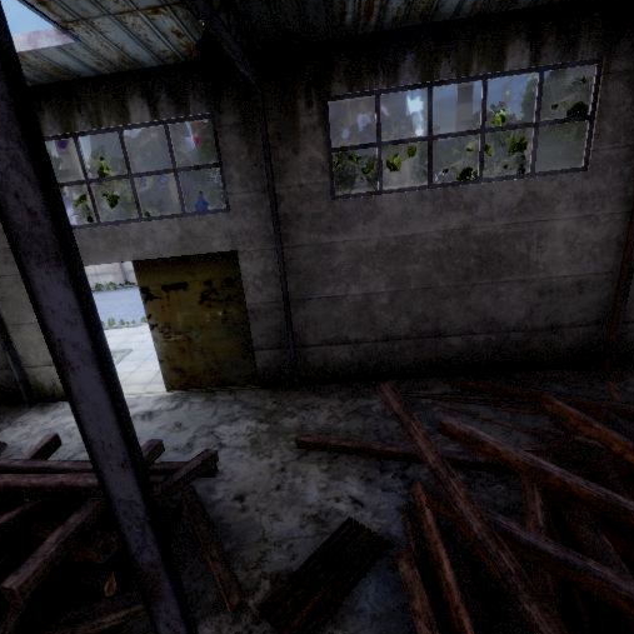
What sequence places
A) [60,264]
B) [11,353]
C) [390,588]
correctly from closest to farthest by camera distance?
[60,264] < [390,588] < [11,353]

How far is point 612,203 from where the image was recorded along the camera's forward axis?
9.35m

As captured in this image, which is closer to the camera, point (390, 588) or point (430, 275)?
point (390, 588)

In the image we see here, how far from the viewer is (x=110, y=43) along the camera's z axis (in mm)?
7568

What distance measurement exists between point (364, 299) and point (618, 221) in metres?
5.89

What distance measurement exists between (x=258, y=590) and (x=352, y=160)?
29747 mm

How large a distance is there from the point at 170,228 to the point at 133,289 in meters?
18.7

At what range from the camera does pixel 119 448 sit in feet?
7.31

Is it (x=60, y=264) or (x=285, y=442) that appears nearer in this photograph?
(x=60, y=264)

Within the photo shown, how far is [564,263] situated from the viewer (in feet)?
32.1

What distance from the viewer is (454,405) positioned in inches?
370

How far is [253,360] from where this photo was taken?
36.5 ft

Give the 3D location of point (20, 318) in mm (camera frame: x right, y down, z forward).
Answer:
(-8190, 52, 10719)

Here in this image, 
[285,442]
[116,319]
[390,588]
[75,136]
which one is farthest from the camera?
[116,319]

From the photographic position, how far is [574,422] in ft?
22.0

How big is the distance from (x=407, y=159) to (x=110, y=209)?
20.1 meters

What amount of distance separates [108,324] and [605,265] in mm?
18764

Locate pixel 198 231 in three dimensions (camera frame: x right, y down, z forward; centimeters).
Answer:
(-293, -205, 983)

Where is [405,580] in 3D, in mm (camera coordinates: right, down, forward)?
(1134, 3405, 4998)

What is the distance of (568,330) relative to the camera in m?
10.3

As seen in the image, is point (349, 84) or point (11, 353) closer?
point (349, 84)

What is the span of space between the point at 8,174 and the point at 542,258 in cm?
1043

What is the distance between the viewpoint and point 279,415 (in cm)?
973
